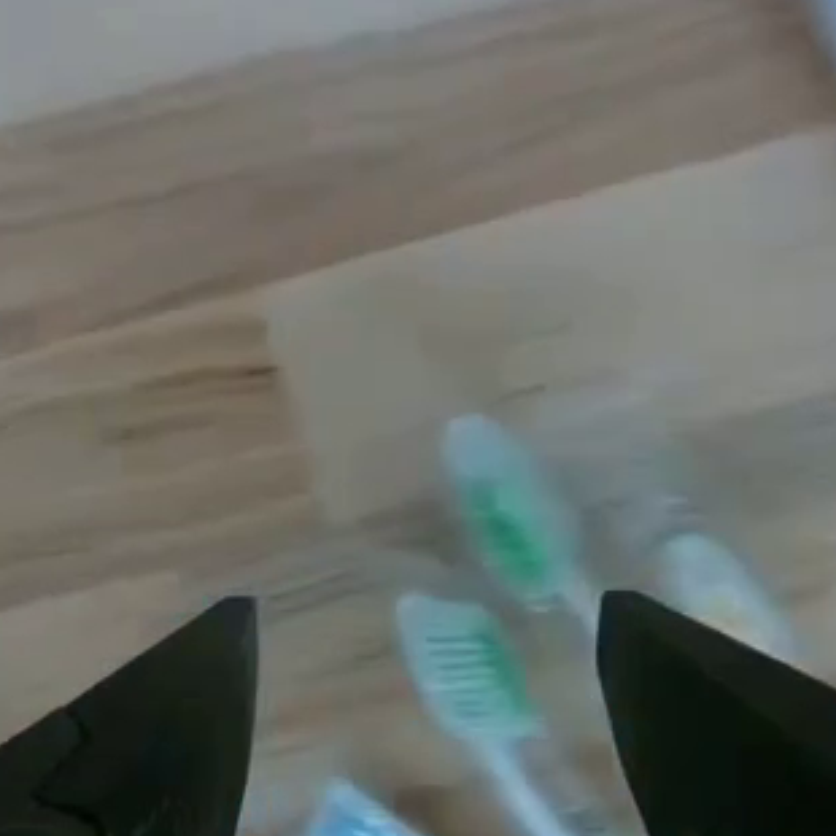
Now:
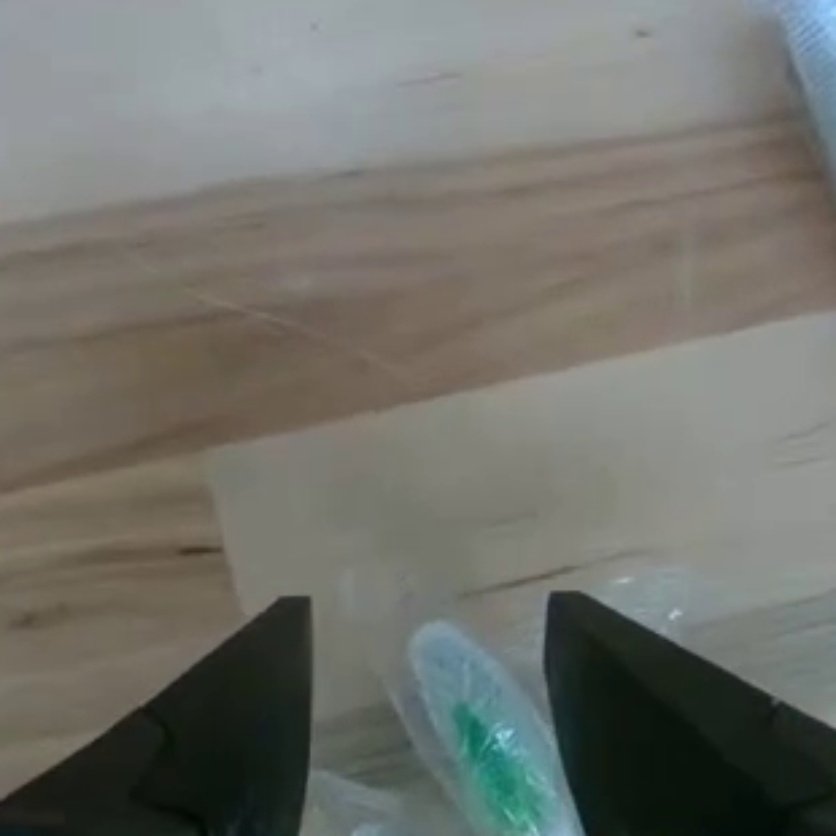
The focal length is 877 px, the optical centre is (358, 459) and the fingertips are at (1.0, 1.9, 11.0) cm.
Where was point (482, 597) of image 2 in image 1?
[506, 402]
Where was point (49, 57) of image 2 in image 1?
out of view
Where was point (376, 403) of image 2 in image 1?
[405, 236]
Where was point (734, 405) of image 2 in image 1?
[726, 226]
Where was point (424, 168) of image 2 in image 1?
[426, 27]
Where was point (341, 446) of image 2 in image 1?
[375, 276]
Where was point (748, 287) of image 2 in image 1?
[735, 113]
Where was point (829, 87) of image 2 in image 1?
out of view
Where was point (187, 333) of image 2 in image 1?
[237, 187]
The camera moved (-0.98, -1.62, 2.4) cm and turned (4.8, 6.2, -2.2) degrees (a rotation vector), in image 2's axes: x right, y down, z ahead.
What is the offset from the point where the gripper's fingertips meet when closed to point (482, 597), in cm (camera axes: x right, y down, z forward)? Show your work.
Match in image 1: (506, 402)
Lens distortion: small
With the camera's turn undone = (506, 402) rotated by (-4.8, -6.2, 2.2) degrees = (410, 480)
Disparity in y = 480 - 597 = -117 px
Pixels from centre = 480 - 459 = 21 px
Depth = (focal length * move down - pixels from centre * move ahead) / disparity = (877 * (-1.62) - 21 * 2.4) / (-117) = (-1420.74 - 50.4) / (-117) = -1471.14 / (-117) = 12.6 cm
Right of the camera = (x - centre x) * depth / focal length = (482 - 358) * 12.6 / 877 = 1.8 cm
Down from the camera = (y - centre y) * depth / focal length = (597 - 459) * 12.6 / 877 = 2.0 cm
From the fingertips = (right, down, depth) - fingertips = (1.8, 2.0, 12.6) - (1.0, 1.9, 11.0) = (0.8, 0.1, 1.6) cm
Would the fingertips close on that exact spot? no
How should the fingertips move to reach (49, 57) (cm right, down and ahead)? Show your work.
Match in image 1: out of view, so can't triangulate
Depth ≈ 11.0 cm
Right of the camera = (x - centre x) * depth / focal length = (49 - 358) * 11.0 / 877 = -3.9 cm
Down from the camera = (y - centre y) * depth / focal length = (57 - 459) * 11.0 / 877 = -5.0 cm
From the fingertips = (right, down, depth) - fingertips = (-3.9, -5.0, 11.0) - (1.0, 1.9, 11.0) = (-4.9, -6.9, 0.0) cm
Would the fingertips close on that exact spot? no
